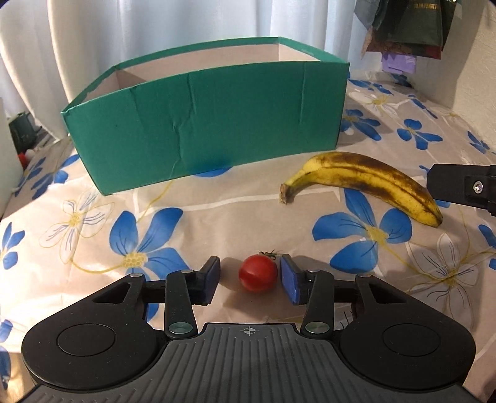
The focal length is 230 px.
Vertically in the frame, which direction is the green box near (x=164, y=115) from the small red tomato near (x=259, y=269): down or up?
(A) down (B) up
Answer: (B)
Toward the green box near (x=164, y=115): must the small red tomato near (x=259, y=269) shift left or right in the frame?
(A) right (B) left
Answer: (B)
Is the small red tomato near (x=259, y=269) too wide for a parallel gripper with a 1 cm stroke?
(A) Yes (B) No
Answer: (A)
